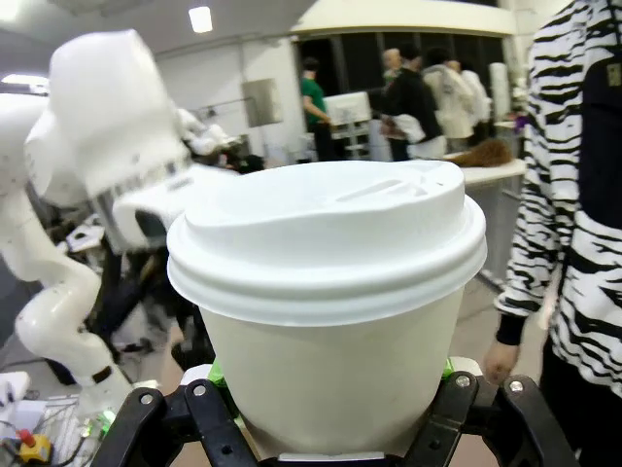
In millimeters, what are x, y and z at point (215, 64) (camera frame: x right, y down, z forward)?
(-1659, -3069, 5484)

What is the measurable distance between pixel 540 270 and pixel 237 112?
239.00 inches

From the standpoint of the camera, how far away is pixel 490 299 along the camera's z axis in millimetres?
2057

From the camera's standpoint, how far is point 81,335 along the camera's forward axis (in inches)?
24.37

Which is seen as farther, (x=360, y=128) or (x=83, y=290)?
(x=360, y=128)

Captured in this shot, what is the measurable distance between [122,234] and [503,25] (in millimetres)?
8059

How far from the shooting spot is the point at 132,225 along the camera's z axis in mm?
222

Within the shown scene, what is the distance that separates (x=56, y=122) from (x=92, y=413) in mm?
744

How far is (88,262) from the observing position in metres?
1.950

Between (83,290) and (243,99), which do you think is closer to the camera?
(83,290)

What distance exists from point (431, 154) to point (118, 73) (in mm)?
2958

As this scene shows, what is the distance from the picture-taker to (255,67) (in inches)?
223.00

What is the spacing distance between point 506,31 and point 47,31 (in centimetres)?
770.6

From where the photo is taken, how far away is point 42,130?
0.194 meters

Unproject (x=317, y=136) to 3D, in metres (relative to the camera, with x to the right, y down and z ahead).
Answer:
(0.082, -1.344, 4.415)

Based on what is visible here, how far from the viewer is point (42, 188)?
0.207m

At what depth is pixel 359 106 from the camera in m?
4.864

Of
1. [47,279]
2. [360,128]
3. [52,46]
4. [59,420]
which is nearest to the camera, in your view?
[47,279]

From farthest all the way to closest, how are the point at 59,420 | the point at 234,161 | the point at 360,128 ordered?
1. the point at 360,128
2. the point at 234,161
3. the point at 59,420

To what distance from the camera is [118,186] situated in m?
0.230

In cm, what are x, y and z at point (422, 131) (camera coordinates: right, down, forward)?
(94.7, -93.5, 282.5)

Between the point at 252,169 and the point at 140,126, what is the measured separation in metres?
2.168

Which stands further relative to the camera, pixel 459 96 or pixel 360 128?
pixel 360 128
